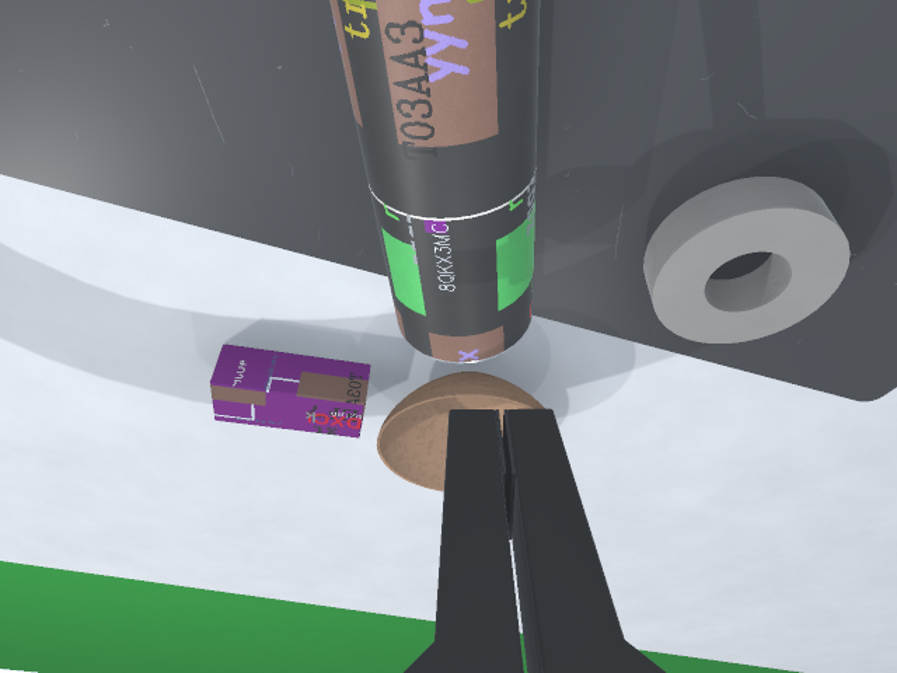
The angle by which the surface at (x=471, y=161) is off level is 17°.
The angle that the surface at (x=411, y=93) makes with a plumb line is 77°.
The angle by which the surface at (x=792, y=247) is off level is 0°.
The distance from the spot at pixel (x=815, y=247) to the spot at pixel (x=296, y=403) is 22.9 centimetres.
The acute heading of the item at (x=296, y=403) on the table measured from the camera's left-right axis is 12°.
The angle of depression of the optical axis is 42°.
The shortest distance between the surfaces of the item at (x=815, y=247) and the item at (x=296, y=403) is 13.9 centimetres.
